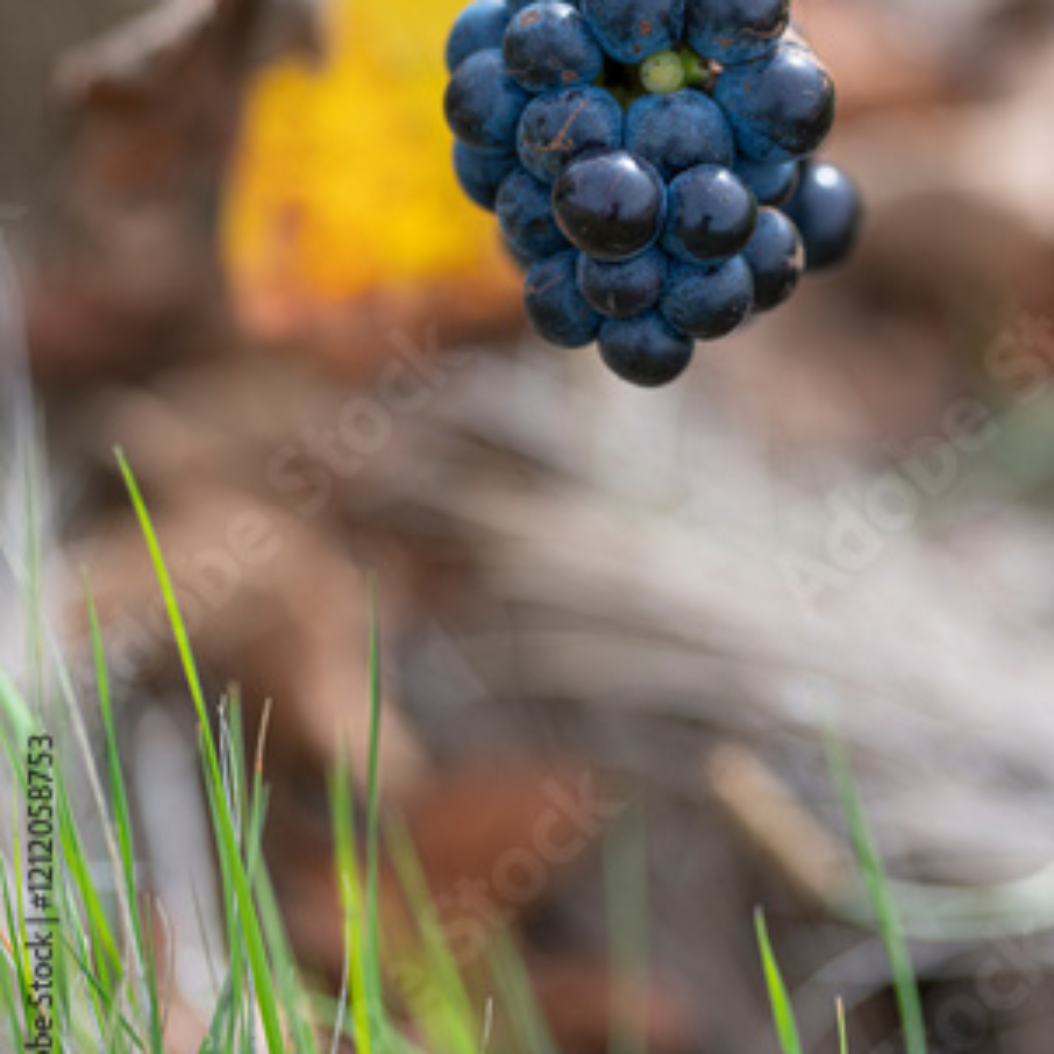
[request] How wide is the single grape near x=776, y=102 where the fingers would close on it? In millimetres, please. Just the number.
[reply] 13
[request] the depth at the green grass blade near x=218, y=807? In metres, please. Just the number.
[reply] 0.307
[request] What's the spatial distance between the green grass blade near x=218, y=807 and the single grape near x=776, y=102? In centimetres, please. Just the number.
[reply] 10.2
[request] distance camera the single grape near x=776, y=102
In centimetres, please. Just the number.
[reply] 31.5
